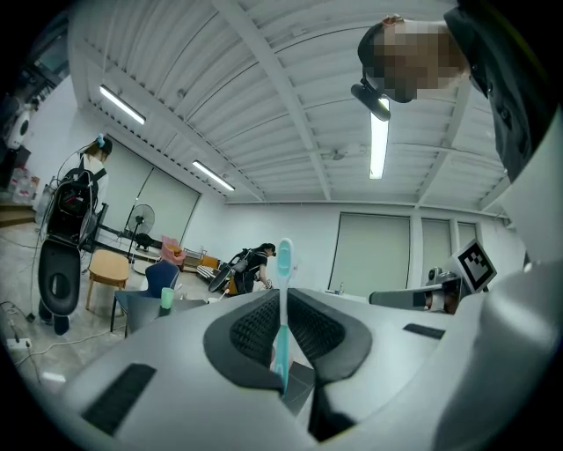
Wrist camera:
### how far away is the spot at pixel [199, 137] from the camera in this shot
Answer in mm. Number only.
2029

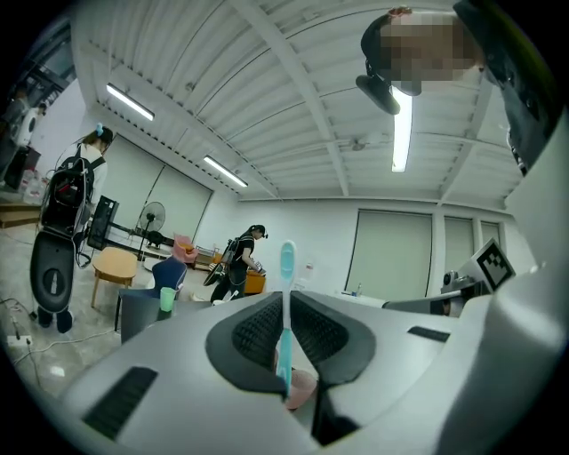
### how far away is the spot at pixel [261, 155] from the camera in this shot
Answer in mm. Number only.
2466

